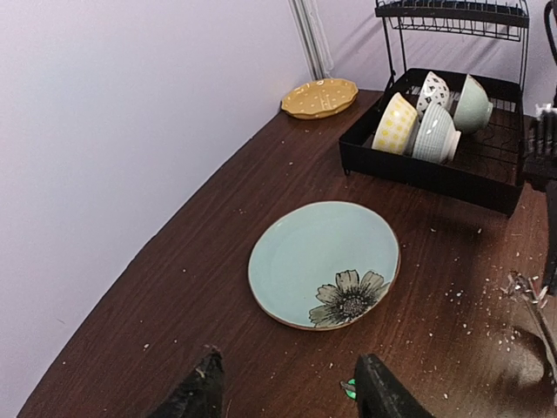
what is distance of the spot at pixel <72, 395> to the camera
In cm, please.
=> ~33.5 cm
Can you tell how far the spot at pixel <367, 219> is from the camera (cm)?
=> ~39.2 cm
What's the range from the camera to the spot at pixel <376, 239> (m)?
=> ~0.371 m
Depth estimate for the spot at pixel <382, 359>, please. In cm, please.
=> ~28.2 cm
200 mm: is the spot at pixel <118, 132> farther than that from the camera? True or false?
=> true
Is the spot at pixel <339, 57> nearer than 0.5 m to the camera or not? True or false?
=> false
